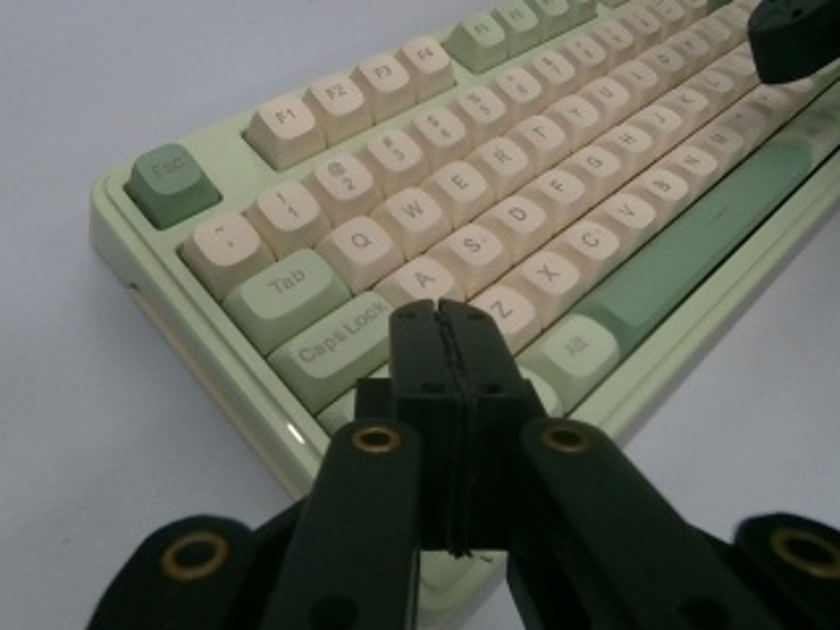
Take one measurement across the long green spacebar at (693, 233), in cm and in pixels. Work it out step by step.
Real span: about 1.6 cm
Endpoints: (679, 219), (719, 260)
Span in the image = sqrt((719 - 679)^2 + (260 - 219)^2) = 57 px
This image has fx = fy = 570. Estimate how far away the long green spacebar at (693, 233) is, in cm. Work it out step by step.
Distance = focal length * real span / span in the image = 570 * 1.6 / 57 = 16.0 cm
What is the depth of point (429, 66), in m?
0.186
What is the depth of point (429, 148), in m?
0.171
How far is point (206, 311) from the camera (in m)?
0.138
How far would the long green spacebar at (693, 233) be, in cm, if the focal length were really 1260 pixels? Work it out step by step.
Distance = focal length * real span / span in the image = 1260 * 1.6 / 57 = 35.4 cm
